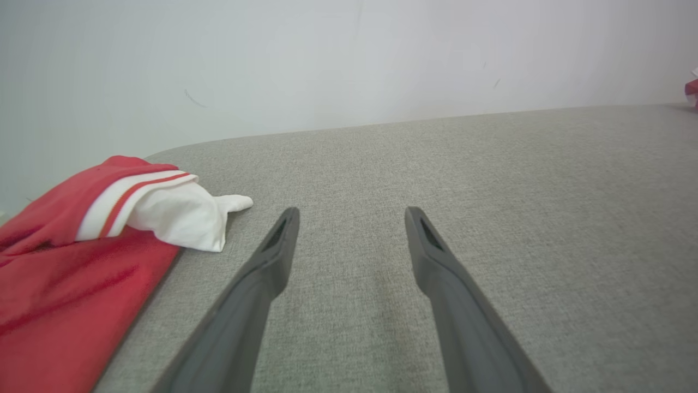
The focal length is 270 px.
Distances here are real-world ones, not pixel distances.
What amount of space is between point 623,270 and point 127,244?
27.3cm

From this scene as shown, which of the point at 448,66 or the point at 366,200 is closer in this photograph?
the point at 366,200

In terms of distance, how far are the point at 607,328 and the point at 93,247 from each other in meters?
0.254

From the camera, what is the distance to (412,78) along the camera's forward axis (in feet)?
1.569

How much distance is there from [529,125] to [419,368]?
0.301 m

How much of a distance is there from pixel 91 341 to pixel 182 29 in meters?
0.452

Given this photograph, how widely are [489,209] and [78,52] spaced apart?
2.050 ft

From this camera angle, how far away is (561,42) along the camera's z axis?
0.464 metres

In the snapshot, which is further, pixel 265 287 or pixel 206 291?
pixel 206 291

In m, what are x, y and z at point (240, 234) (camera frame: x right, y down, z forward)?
(-0.073, 0.032, 0.183)

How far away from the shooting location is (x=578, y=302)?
12.6 centimetres

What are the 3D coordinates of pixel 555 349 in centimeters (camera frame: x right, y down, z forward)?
(9.2, 7.1, 11.2)

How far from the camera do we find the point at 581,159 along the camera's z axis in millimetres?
224

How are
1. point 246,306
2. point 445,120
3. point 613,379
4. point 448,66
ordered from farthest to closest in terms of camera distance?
point 448,66
point 445,120
point 613,379
point 246,306

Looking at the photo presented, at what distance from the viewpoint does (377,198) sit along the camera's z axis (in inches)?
7.88

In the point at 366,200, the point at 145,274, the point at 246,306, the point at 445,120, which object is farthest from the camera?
the point at 445,120

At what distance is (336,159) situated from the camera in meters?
0.259

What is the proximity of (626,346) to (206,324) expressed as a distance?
16.9 cm

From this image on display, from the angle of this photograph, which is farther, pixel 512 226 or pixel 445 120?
pixel 445 120

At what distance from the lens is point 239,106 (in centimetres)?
47.7

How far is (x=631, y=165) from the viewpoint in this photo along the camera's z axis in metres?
0.212

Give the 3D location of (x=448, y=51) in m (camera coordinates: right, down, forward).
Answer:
(0.177, -0.240, 0.458)

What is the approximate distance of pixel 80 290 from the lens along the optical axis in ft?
0.409
